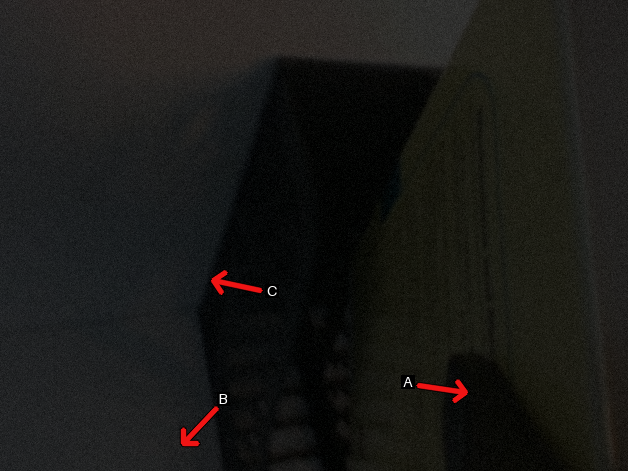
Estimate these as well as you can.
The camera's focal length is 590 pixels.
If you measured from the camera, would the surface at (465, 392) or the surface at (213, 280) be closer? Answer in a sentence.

Looking at the surface at (465, 392) and the surface at (213, 280), what sits nearer the lens is the surface at (465, 392).

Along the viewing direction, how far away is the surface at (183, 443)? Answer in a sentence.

From where the picture was taken, the surface at (183, 443) is about 462 mm away.

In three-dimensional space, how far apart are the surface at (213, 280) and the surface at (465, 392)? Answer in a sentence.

The distance separating the surface at (213, 280) and the surface at (465, 392) is roughly 399 mm.

